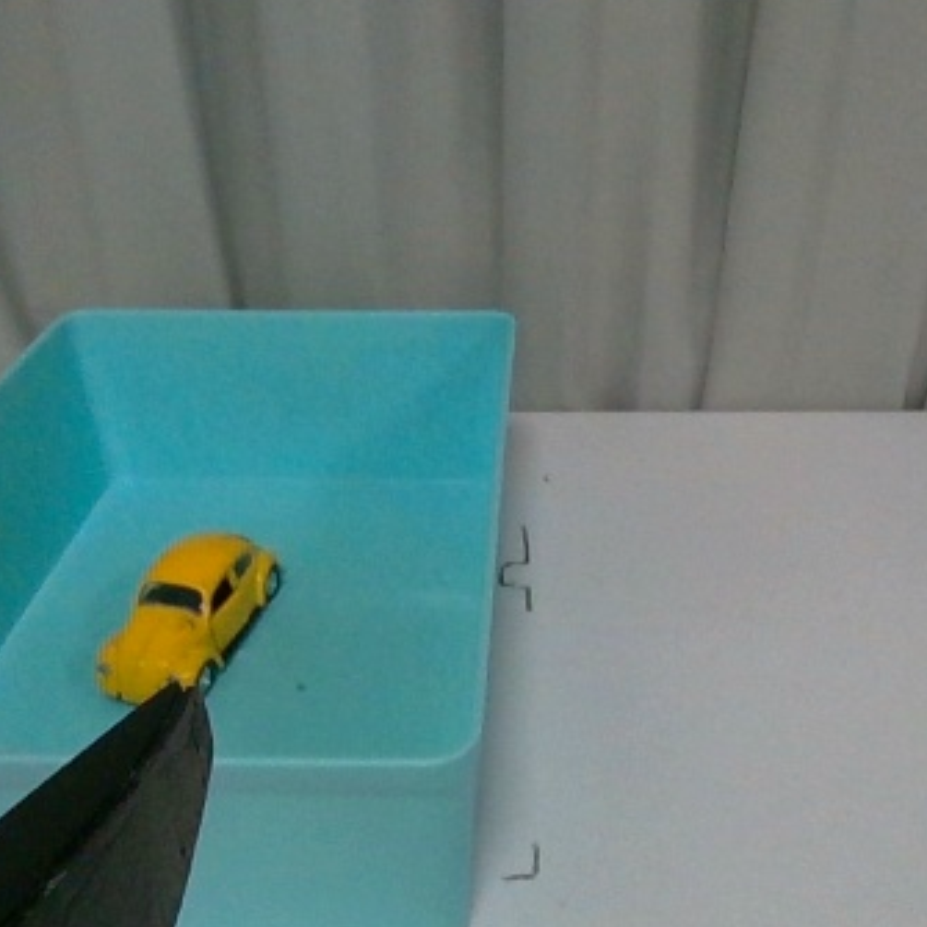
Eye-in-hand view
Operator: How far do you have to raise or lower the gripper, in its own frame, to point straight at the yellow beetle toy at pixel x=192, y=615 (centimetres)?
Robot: 21.0 down
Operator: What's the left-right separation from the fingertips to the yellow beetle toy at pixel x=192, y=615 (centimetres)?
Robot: 14.9 to the left
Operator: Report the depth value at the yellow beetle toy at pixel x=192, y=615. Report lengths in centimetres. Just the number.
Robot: 45.1
